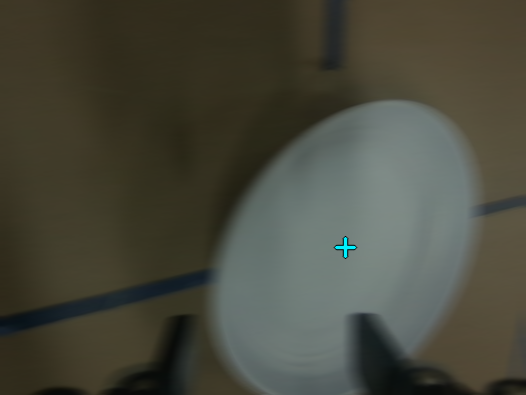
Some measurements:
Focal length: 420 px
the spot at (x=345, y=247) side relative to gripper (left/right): right
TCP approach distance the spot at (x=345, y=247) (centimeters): 12.2
